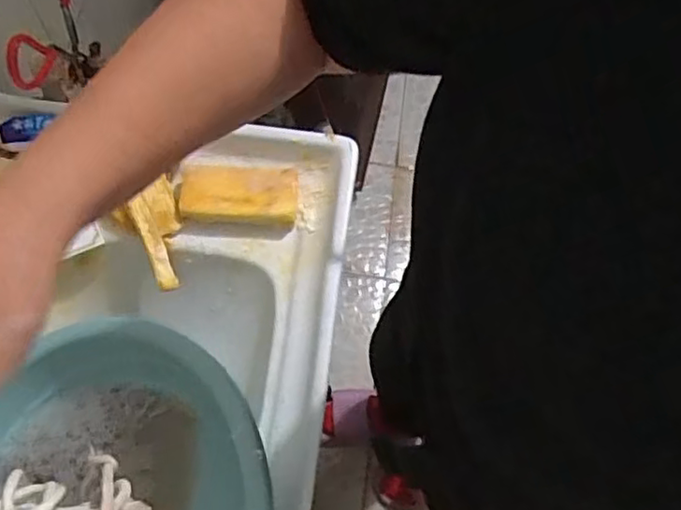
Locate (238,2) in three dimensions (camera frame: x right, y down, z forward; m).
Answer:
(-0.052, -0.129, 0.317)

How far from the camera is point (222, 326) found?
0.731m

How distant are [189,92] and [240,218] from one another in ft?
1.336

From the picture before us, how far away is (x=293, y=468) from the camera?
62.1cm

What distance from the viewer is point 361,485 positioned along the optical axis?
1.389 metres

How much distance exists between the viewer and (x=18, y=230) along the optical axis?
23.8 centimetres

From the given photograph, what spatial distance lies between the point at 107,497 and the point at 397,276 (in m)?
1.270

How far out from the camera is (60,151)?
25.7cm

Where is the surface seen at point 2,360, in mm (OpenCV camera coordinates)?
(-126, 39, 233)

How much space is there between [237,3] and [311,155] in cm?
40.5

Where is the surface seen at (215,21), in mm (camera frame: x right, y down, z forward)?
(-62, -117, 310)

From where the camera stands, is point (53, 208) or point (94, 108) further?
point (94, 108)

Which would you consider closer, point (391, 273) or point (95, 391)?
point (95, 391)

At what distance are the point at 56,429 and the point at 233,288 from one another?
237 mm

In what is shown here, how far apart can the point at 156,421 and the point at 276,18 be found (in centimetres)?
50.4

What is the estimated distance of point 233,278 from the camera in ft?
2.385

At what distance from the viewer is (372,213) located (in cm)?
157.7

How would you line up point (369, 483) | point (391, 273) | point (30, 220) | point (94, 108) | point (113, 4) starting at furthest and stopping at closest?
point (391, 273) > point (369, 483) > point (113, 4) > point (94, 108) > point (30, 220)

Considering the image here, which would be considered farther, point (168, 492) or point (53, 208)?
point (168, 492)

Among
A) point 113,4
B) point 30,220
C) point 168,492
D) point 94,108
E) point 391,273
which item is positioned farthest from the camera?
point 391,273

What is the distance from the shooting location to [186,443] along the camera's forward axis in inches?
26.60

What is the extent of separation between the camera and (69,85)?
75.1 cm

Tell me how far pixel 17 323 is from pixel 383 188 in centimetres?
138.4
